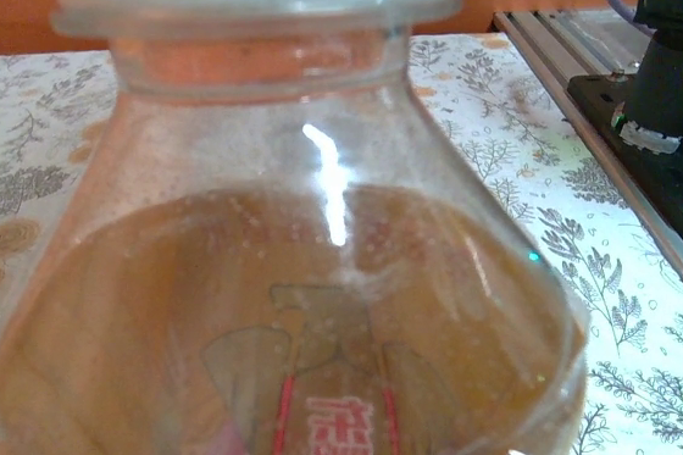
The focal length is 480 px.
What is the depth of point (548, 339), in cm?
21.6
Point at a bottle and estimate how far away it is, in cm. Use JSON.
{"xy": [283, 350], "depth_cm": 21.4}
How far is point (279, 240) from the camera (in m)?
0.27
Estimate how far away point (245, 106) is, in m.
0.38
